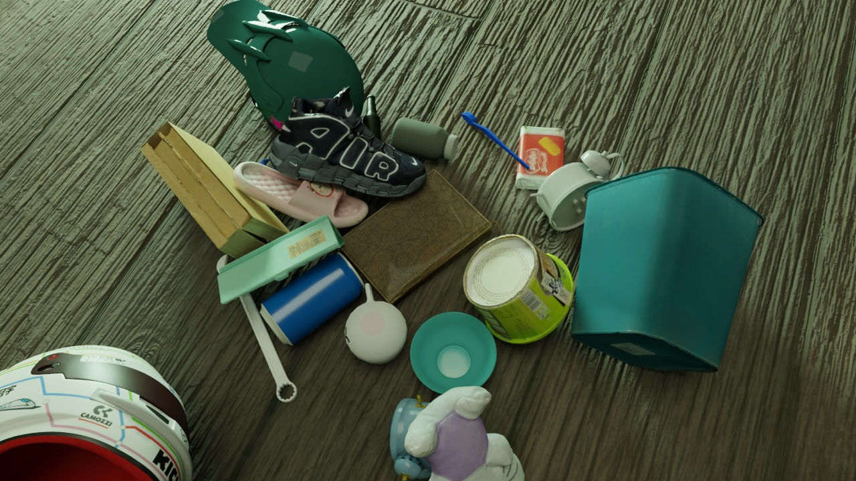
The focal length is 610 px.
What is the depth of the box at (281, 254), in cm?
91.6
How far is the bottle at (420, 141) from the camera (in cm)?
105.8
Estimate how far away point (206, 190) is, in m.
0.942
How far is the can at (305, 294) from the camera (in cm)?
92.4
